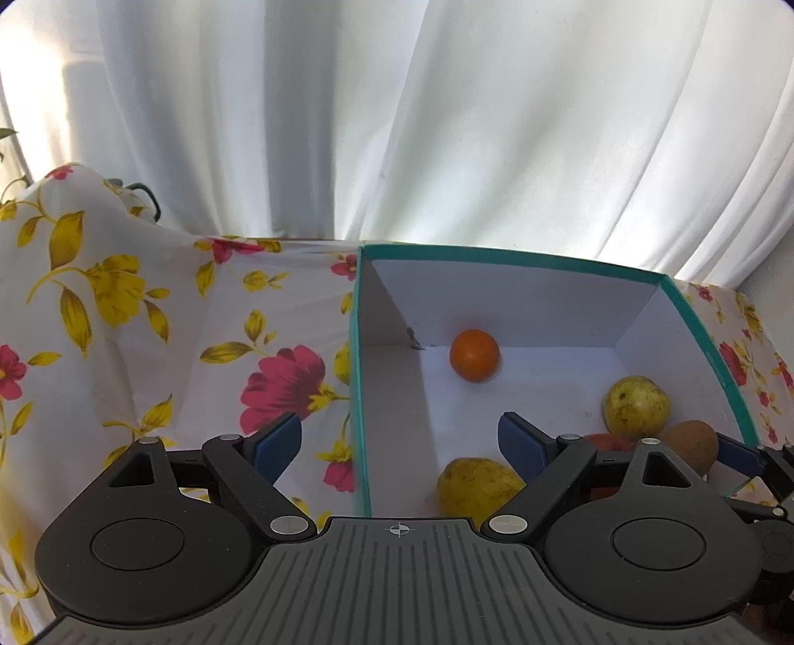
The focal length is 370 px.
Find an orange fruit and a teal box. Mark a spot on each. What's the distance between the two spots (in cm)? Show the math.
Orange fruit: pixel (475, 350), depth: about 29.1 cm
Teal box: pixel (571, 325), depth: about 32.6 cm
Offset in the image plane: about 10.5 cm
Depth offset = 32.6 - 29.1 = 3.5 cm
Distance = sqrt(offset in the image plane^2 + depth offset^2) = sqrt(10.5^2 + 3.5^2) = 11.1 cm
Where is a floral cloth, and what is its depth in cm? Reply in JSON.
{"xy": [136, 328], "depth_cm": 24.7}
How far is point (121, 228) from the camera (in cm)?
24.5
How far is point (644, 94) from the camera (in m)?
0.270
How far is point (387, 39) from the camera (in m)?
0.241
